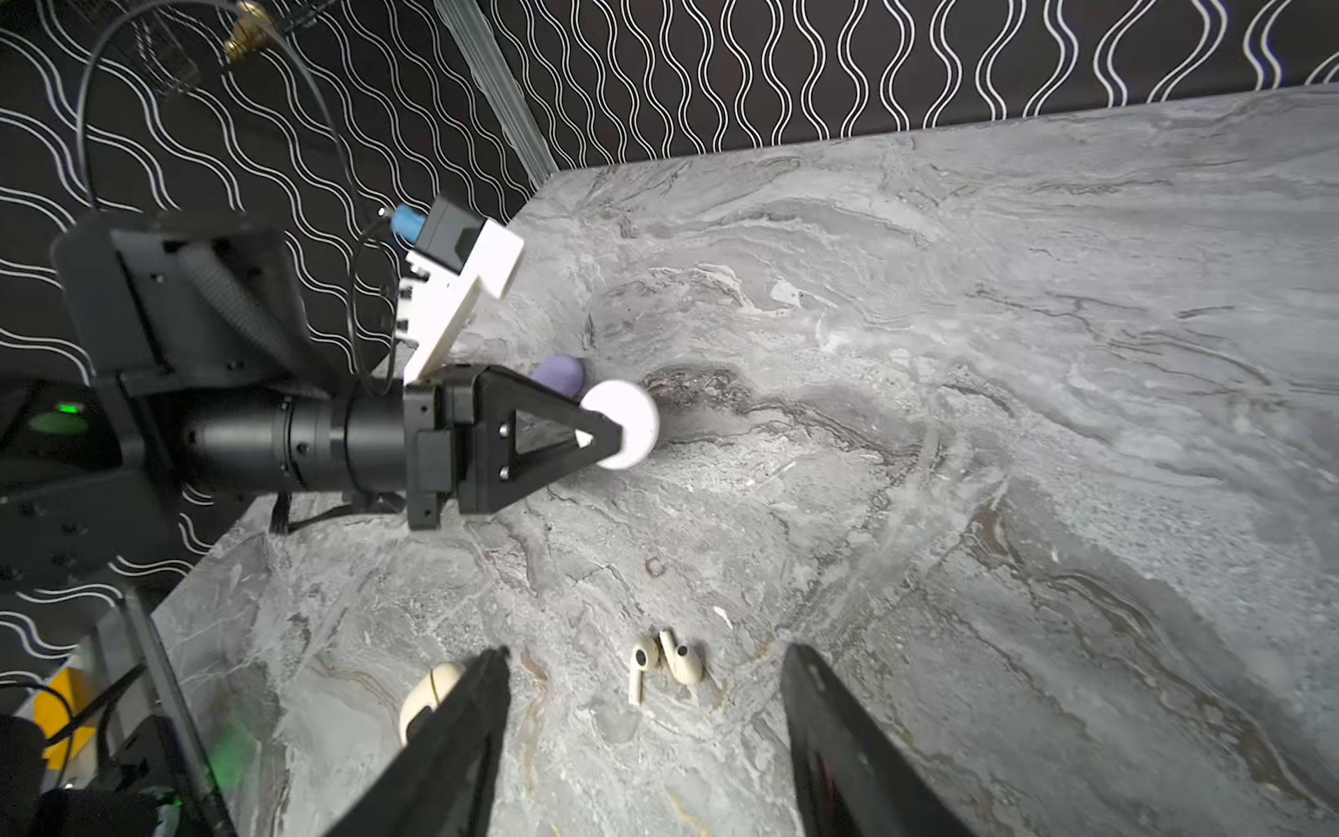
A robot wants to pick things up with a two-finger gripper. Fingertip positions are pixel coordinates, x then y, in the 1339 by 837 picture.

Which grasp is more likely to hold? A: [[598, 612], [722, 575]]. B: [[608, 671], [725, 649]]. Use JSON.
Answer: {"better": "B", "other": "misses"}

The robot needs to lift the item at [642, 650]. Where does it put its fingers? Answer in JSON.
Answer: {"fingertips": [[596, 684], [737, 641]]}

